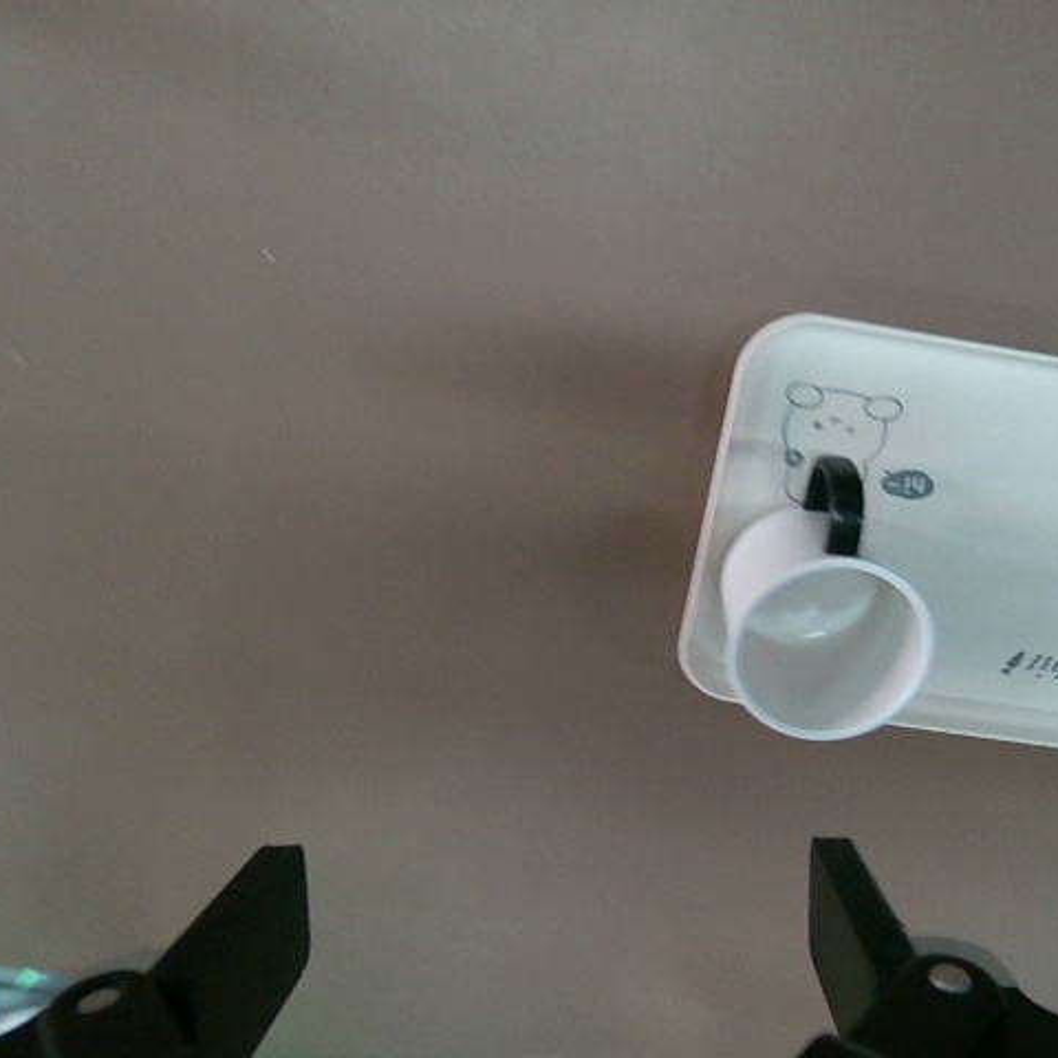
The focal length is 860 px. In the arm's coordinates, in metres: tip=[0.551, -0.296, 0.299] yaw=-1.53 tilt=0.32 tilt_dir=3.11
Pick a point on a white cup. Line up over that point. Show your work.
White cup: pixel (827, 655)
Going straight down, the gripper lands at: (609, 428)
Gap right in the picture: about 0.118 m
Gap up in the picture: about -0.124 m
Picture right, in the arm's axes = (cos(yaw), sin(yaw)) = (cos(-1.53), sin(-1.53)) = (0.041, -0.999)
Picture up, in the arm's axes = (-sin(yaw), cos(yaw)) = (0.999, 0.041)
Move = gap right * picture right + gap up * picture up = 0.118 * (0.041, -0.999) + (-0.124) * (0.999, 0.041) = (-0.119, -0.123) m
Target = tip + move = (0.551, -0.296) + (-0.119, -0.123) = (0.432, -0.419) m
Length of the move = sqrt((-0.119)^2 + (-0.123)^2) = 0.171 m
Lined up before moving (within 0.02 m)? 0.171 >= 0.02, so no
